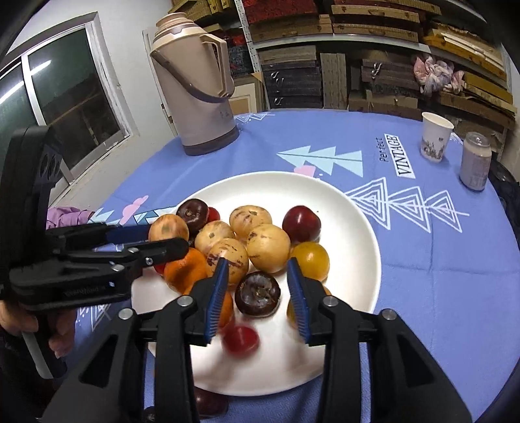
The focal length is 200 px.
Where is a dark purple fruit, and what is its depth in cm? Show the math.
Location: (257, 294)
Edges: (236, 288), (280, 301)
Size in the image = √((280 − 236)² + (301 − 288)²) = 46 px
True size ≈ 3.9 cm
Distance = focal length × true size ÷ size in the image = 200 × 3.9 ÷ 46 = 17.0 cm
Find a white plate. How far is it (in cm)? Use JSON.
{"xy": [357, 228], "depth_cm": 18.2}
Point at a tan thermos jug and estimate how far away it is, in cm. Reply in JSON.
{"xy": [201, 85], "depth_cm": 36.3}
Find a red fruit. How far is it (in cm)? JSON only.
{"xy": [240, 338], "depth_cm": 12.4}
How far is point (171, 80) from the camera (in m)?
0.34
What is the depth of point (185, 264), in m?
0.17
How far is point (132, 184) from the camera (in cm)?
44.3
